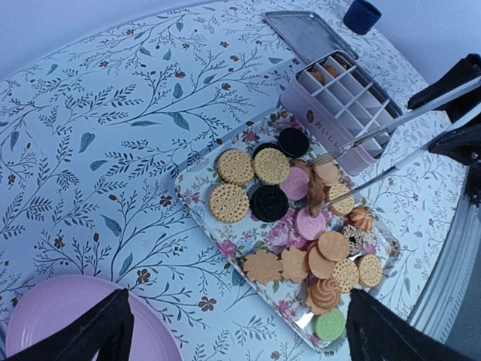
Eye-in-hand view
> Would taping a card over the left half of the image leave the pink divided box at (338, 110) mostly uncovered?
yes
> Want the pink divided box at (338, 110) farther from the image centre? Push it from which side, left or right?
left
